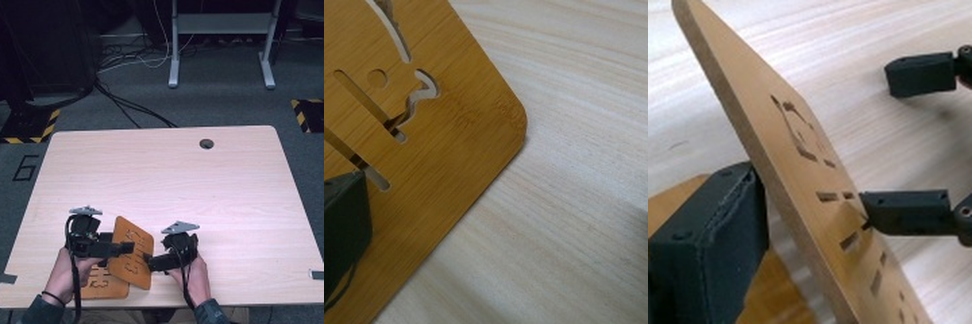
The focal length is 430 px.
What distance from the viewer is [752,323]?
181 mm

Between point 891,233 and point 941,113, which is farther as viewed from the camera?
point 941,113

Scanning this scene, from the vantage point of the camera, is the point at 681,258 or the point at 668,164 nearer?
the point at 681,258

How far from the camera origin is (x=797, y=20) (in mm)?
259

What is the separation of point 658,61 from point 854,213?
12.9 centimetres

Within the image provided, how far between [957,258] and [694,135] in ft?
0.517

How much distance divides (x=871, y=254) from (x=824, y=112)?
0.361ft

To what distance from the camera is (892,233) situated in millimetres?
188

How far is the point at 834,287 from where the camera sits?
0.099 meters

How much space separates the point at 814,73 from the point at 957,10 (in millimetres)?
141

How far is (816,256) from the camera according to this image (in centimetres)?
9.9

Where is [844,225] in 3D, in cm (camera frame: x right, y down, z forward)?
(1.2, 2.1, 13.8)

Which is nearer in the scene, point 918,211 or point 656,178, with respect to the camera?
point 918,211

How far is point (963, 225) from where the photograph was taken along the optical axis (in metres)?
0.166

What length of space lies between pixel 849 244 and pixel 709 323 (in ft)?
0.217

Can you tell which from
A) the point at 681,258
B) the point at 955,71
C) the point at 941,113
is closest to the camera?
the point at 681,258

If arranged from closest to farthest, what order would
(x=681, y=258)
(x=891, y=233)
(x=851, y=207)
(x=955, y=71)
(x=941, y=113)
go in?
1. (x=681, y=258)
2. (x=851, y=207)
3. (x=891, y=233)
4. (x=955, y=71)
5. (x=941, y=113)

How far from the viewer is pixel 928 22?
11.67 inches

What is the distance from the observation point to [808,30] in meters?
0.260

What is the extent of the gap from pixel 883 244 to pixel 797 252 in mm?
42

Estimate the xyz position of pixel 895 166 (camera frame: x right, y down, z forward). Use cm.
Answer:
(5.0, 0.3, 24.5)

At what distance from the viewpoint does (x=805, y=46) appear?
0.255 m

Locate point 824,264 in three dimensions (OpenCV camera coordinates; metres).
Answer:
(0.004, 0.024, 0.099)
